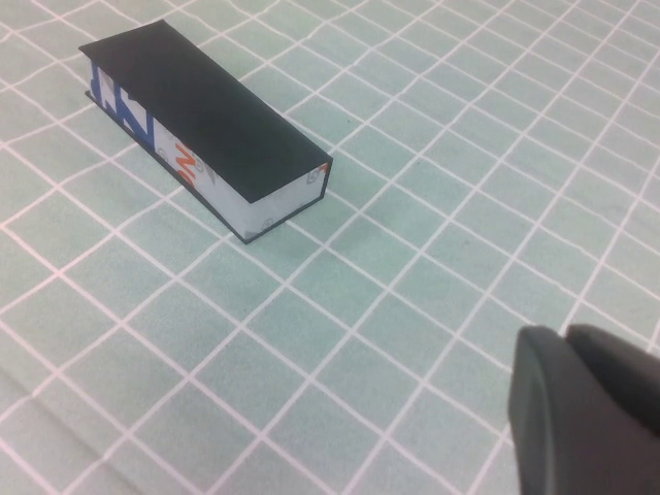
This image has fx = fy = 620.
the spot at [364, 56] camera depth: 52 cm
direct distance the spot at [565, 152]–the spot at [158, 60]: 31 cm
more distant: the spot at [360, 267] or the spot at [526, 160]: the spot at [526, 160]
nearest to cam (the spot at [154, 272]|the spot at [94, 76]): the spot at [154, 272]
